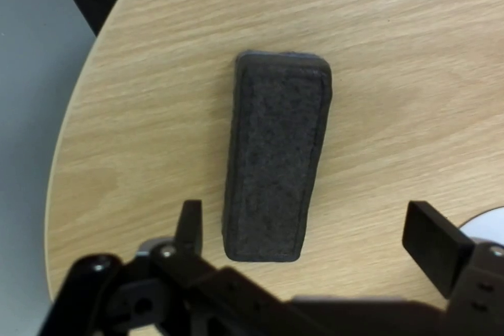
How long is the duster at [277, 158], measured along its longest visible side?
13.1 centimeters

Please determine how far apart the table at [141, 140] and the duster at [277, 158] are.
8.2 centimeters

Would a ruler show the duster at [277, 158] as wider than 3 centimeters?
Yes

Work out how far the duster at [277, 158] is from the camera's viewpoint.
21.4 centimeters

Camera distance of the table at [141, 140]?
22.8 centimeters

